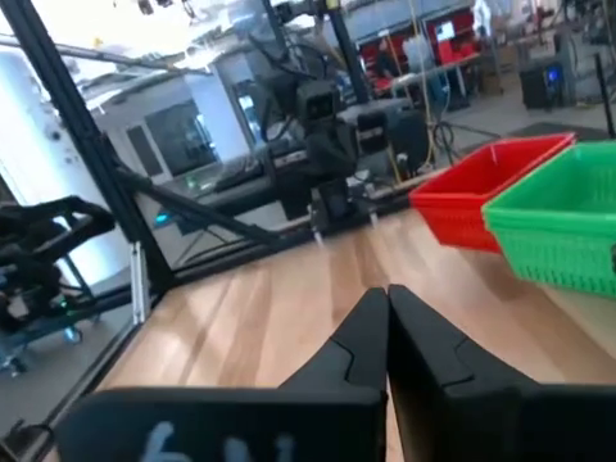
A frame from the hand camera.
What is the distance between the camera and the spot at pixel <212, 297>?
~67.0 cm
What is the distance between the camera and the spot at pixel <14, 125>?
~331.4 cm
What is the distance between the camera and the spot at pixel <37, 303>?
~82.7 cm
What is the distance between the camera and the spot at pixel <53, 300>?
~84.4 cm
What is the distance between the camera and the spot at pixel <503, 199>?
~39.4 cm
